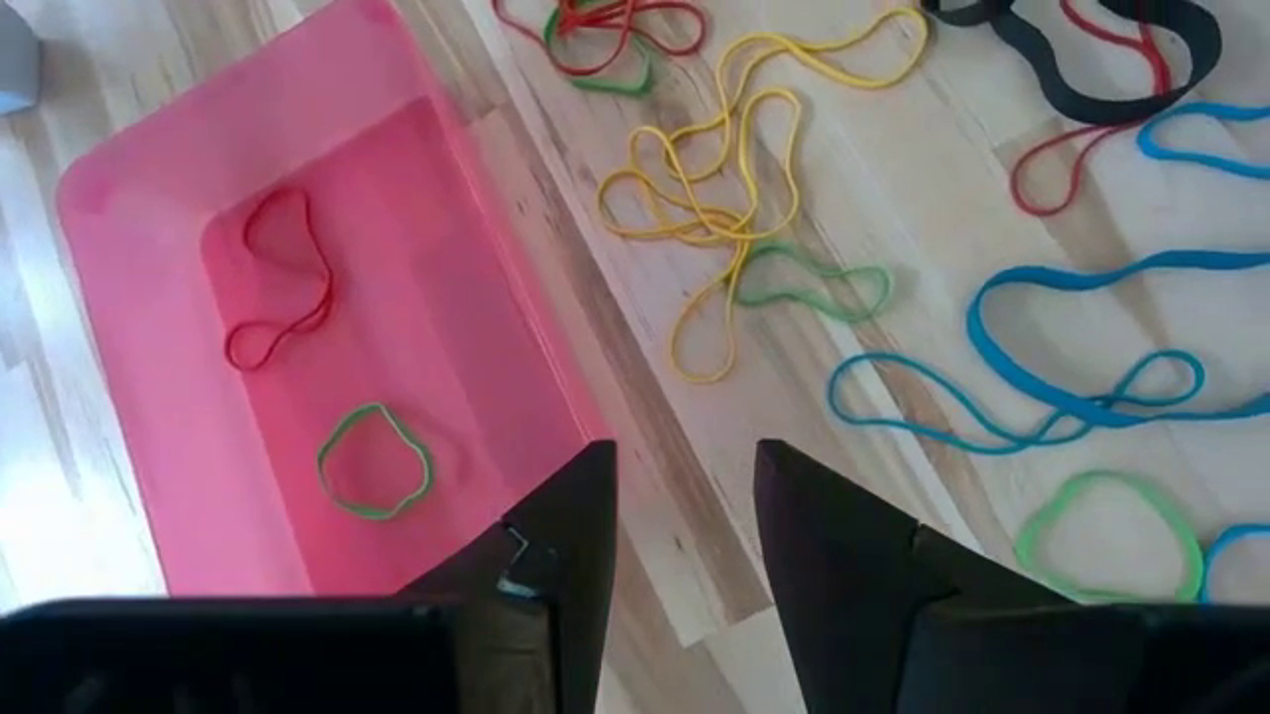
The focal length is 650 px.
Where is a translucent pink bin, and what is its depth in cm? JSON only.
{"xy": [324, 119], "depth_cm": 34.0}
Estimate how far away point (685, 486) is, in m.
0.294
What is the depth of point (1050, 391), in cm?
27.0
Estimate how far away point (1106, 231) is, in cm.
27.6
